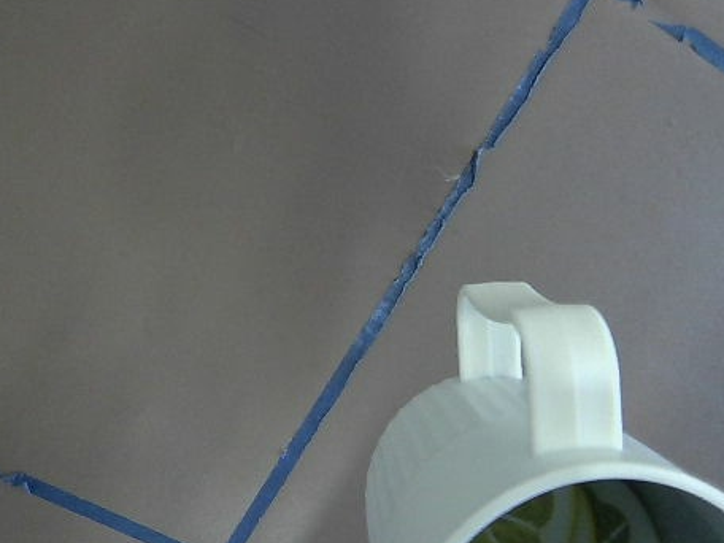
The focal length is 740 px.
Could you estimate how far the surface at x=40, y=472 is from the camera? 41.5 centimetres.
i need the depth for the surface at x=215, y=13 35.8 centimetres.
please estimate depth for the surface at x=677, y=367 44.1 centimetres.
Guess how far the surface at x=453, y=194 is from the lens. 39.7 centimetres.
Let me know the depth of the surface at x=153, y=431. 41.6 centimetres.
